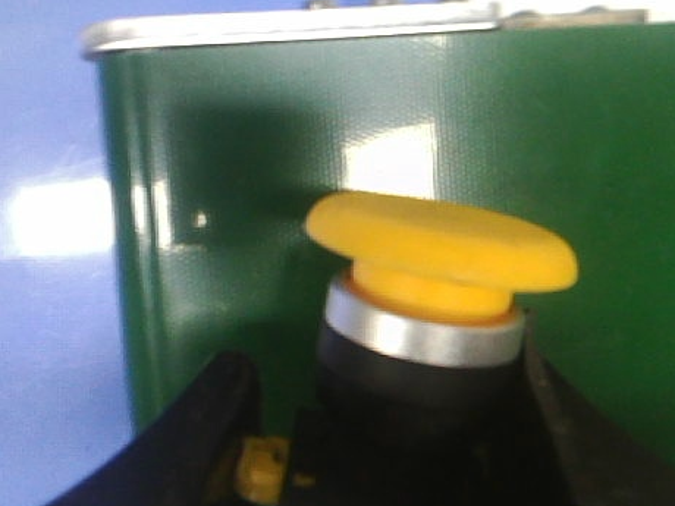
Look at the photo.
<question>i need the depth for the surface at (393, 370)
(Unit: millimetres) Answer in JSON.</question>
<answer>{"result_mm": 100}</answer>
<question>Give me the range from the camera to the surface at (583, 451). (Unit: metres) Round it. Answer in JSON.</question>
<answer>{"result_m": 0.09}</answer>
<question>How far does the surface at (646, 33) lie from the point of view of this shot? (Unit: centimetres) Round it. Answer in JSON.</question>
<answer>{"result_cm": 15}</answer>
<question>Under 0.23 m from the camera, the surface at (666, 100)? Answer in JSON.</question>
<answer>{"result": true}</answer>
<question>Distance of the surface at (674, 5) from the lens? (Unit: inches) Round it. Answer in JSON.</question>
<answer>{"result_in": 8}</answer>
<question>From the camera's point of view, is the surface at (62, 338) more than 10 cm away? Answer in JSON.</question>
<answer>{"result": true}</answer>
